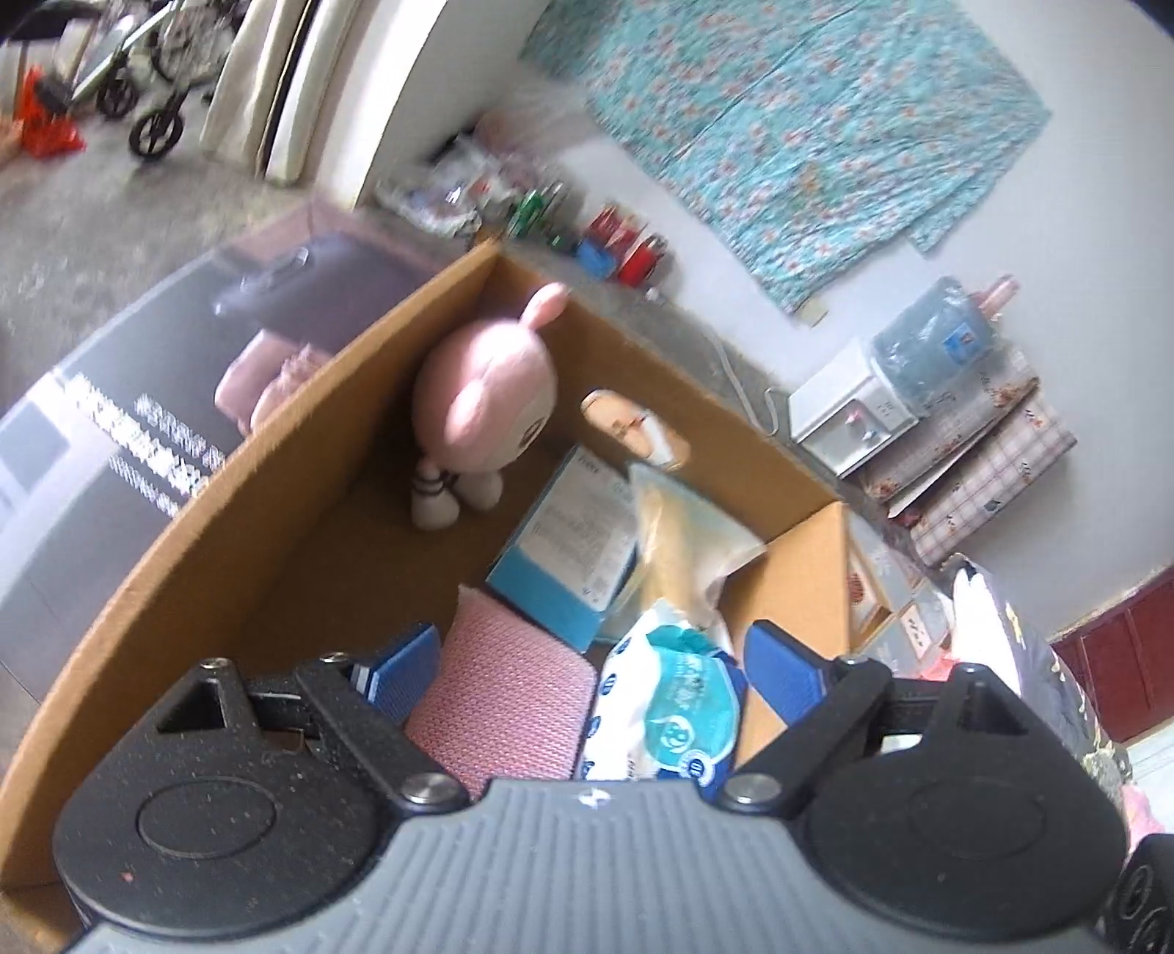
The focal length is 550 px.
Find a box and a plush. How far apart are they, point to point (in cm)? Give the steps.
Box: at (560, 571), depth ≈ 30.7 cm
Plush: at (483, 398), depth ≈ 24.7 cm
Difference across the image ≈ 9.2 cm
Depth difference = 30.7 - 24.7 = 6.0 cm
Distance = √(difference across the image² + depth difference²) = √(9.2² + 6.0²) = 11.0 cm
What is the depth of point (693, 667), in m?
0.286
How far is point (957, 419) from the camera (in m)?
1.585
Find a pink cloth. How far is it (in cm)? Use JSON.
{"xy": [507, 704], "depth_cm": 24.1}
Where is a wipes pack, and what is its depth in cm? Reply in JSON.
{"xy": [666, 713], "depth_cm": 26.7}
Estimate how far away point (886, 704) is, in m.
0.085
